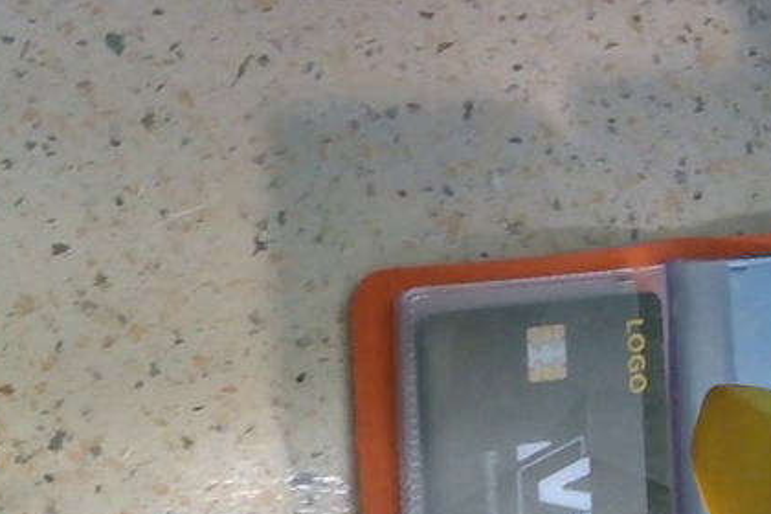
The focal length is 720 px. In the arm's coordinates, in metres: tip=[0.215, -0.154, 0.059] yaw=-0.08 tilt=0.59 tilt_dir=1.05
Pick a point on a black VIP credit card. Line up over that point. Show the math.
Black VIP credit card: pixel (549, 454)
Spot straight below the gripper: (269, 346)
Offset right in the picture ≈ 0.055 m
Offset up in the picture ≈ -0.023 m
Picture right, in the arm's axes = (cos(yaw), sin(yaw)) = (cos(-0.08), sin(-0.08)) = (0.997, -0.080)
Picture up, in the arm's axes = (-sin(yaw), cos(yaw)) = (0.080, 0.997)
Move = offset right * picture right + offset up * picture up = 0.055 * (0.997, -0.080) + (-0.023) * (0.080, 0.997) = (0.053, -0.027) m
Target = tip + move = (0.215, -0.154) + (0.053, -0.027) = (0.268, -0.181) m
Distance to move = sqrt(0.053^2 + (-0.027)^2) = 0.059 m
Lined up before moving (within 0.02 m)? 0.059 >= 0.02, so no
